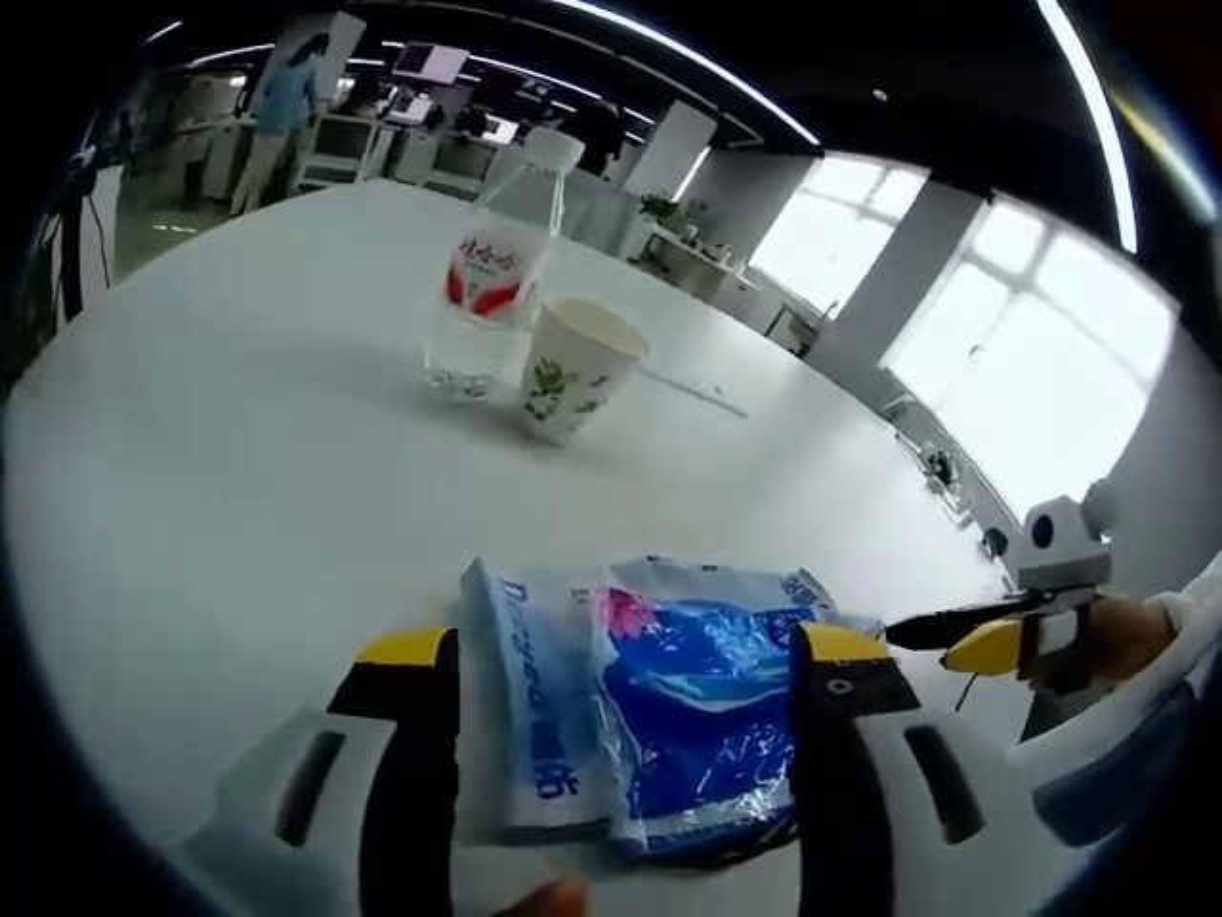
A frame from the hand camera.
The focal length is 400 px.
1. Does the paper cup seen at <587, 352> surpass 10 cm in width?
nope
